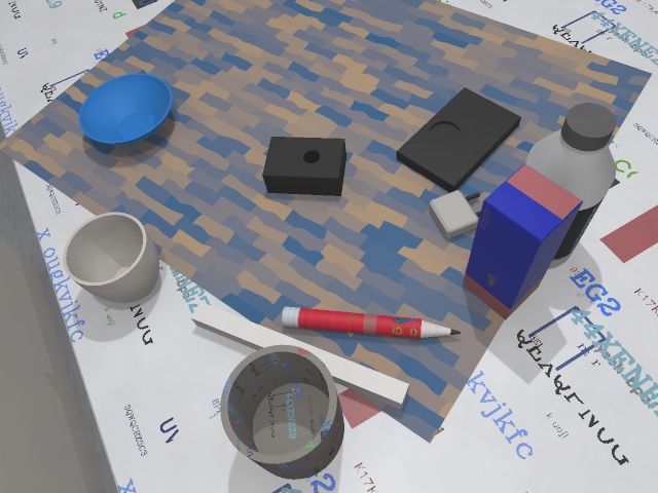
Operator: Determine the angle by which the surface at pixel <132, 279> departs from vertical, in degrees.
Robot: approx. 2 deg
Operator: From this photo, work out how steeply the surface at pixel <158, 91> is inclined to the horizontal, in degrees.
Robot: approx. 49 deg
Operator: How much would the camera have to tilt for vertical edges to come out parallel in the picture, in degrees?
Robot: approx. 59 deg
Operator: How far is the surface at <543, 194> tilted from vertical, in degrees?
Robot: approx. 90 deg
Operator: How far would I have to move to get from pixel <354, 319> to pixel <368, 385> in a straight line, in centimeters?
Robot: approx. 5.4 centimeters
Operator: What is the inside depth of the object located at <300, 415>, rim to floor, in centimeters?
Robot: approx. 6.9 centimeters
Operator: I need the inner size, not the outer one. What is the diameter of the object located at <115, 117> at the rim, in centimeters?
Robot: approx. 9.4 centimeters
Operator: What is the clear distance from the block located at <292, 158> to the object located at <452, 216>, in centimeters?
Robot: approx. 8.3 centimeters
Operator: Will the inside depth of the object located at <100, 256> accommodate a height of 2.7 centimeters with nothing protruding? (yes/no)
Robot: yes
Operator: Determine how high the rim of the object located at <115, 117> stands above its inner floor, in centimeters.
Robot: approx. 2.8 centimeters
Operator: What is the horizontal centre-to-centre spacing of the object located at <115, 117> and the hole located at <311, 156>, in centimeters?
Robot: approx. 21.2 centimeters
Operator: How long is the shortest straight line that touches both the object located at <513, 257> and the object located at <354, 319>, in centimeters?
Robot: approx. 3.6 centimeters
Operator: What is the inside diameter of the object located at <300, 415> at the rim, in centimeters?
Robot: approx. 6.6 centimeters
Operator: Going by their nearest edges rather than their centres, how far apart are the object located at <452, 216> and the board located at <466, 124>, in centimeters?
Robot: approx. 0.5 centimeters
